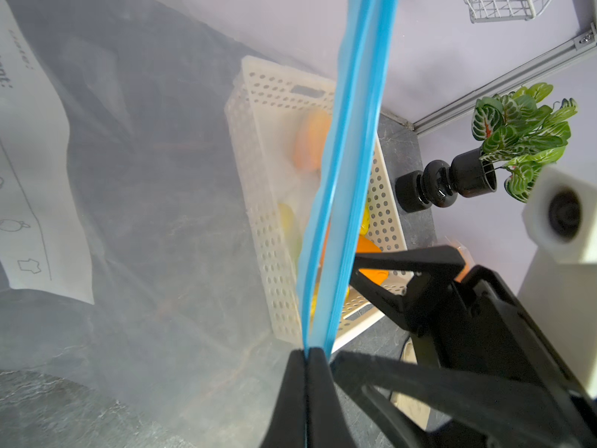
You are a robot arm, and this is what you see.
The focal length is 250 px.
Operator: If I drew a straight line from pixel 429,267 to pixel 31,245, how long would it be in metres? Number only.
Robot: 0.318
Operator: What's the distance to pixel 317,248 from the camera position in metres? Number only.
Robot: 0.100
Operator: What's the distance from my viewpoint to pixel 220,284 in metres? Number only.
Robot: 0.311
